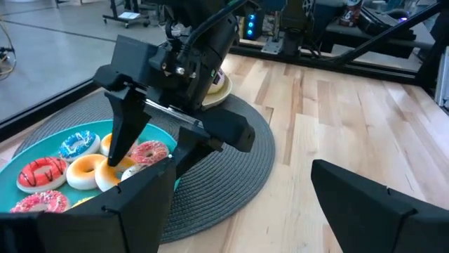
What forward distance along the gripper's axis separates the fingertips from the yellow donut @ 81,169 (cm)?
13 cm along the approach axis.

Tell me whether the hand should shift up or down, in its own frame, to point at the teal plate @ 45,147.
You'd move down.

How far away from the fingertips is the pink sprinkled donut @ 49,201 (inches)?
I'd put it at 9 in.

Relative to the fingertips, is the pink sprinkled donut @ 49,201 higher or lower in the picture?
In the picture, the pink sprinkled donut @ 49,201 appears lower than the fingertips.

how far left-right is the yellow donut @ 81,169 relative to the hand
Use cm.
Looks like 18 cm to the left.

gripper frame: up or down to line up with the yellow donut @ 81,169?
Go down.

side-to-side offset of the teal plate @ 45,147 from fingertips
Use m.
0.24 m to the left, roughly.

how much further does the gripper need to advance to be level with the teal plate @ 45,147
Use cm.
Roughly 17 cm.

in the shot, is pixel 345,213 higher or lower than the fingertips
In the shot, pixel 345,213 appears lower than the fingertips.

